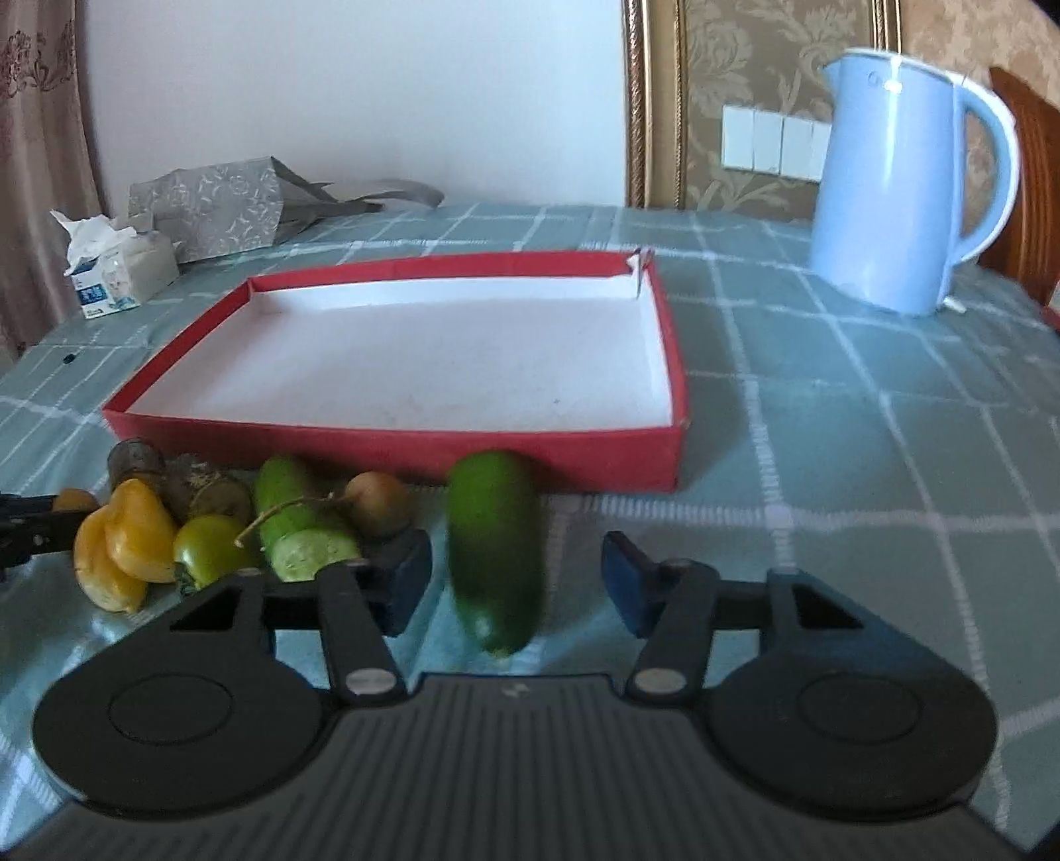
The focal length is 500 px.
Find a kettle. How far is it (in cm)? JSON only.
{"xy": [888, 243], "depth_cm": 31.5}
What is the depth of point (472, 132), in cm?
69.7
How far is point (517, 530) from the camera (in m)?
0.157
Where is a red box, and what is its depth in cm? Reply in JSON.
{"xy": [395, 365], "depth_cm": 28.7}
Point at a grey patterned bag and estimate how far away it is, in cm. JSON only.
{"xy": [215, 210], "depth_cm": 51.7}
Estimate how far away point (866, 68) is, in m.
0.254
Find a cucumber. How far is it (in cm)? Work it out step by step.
Position in the image: (491, 503)
Edge pixels: (448, 556), (543, 551)
Apparent size = sqrt((543 - 448)**2 + (556 - 551)**2) = 95 px
Real size ~ 3.1 cm
Depth = focal length * real size / apparent size = 500 * 3.1 / 95 = 16.3 cm
